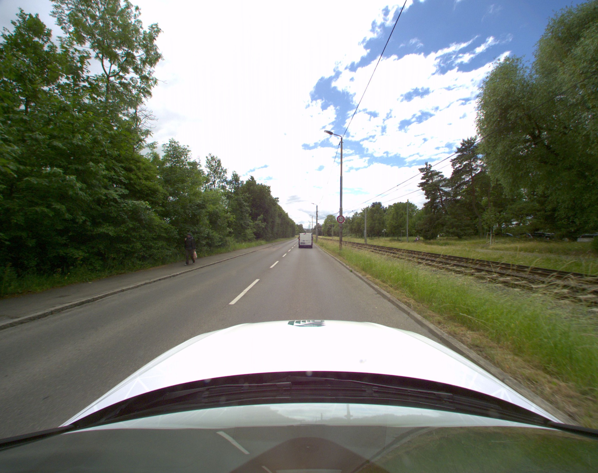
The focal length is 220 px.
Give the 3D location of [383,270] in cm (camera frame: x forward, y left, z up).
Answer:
(768, -274, -119)

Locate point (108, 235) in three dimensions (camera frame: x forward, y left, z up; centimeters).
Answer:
(848, 740, -1)

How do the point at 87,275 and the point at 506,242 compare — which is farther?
the point at 506,242

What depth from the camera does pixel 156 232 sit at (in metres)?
10.8

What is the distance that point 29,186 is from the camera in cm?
636

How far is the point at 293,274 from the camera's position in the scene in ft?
30.0

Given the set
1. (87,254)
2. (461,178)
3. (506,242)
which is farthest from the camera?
(461,178)

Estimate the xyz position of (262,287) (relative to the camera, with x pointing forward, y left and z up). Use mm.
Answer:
(6736, 1217, -1551)

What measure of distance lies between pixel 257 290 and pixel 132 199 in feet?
25.1

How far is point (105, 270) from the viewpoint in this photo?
842 centimetres

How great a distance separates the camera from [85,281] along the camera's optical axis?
7202mm

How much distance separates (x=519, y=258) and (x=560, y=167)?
23.1 feet

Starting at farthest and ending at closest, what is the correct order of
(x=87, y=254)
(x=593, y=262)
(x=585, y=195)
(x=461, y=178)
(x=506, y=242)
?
(x=461, y=178) → (x=506, y=242) → (x=585, y=195) → (x=593, y=262) → (x=87, y=254)

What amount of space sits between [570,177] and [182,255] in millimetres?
26901

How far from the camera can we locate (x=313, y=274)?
29.7ft

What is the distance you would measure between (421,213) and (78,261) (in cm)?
4686

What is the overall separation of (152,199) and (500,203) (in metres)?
50.2

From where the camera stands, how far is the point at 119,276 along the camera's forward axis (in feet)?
27.3

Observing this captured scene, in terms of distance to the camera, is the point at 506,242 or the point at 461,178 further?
the point at 461,178

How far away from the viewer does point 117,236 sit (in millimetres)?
8429

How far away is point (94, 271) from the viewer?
308 inches

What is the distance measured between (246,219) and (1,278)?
26.2 metres

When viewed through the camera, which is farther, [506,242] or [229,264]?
[506,242]
